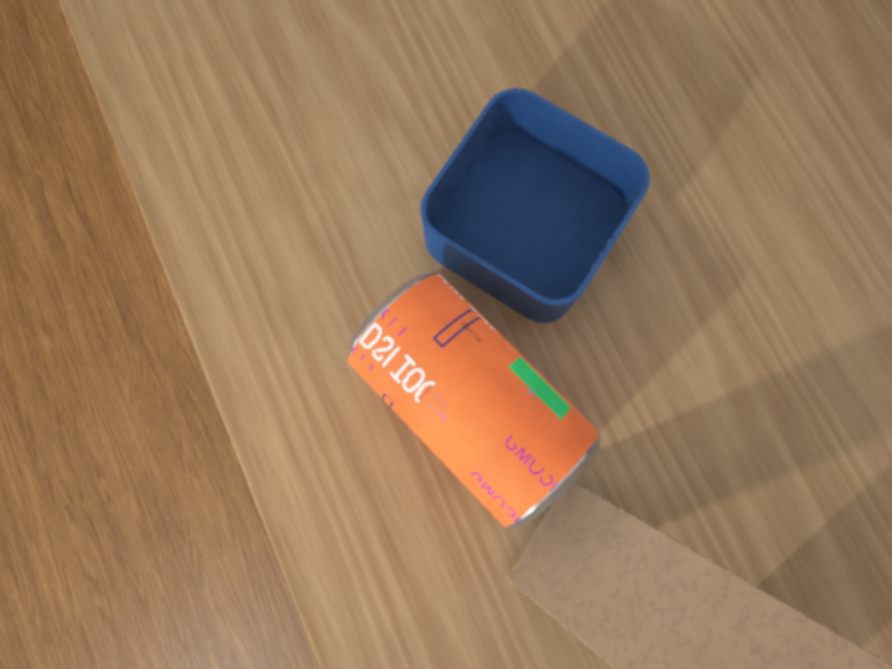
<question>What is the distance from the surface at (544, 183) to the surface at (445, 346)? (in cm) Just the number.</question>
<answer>13.7</answer>
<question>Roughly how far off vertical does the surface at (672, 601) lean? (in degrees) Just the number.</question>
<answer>44</answer>
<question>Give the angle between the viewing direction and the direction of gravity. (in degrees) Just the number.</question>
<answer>11</answer>
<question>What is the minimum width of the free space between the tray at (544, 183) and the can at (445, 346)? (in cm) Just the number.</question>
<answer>1.3</answer>
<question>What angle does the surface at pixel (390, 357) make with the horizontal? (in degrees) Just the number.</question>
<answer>30</answer>
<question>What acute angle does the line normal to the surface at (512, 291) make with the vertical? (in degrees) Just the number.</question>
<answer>89</answer>
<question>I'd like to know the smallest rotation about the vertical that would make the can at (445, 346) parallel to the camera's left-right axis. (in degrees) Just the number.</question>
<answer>46</answer>
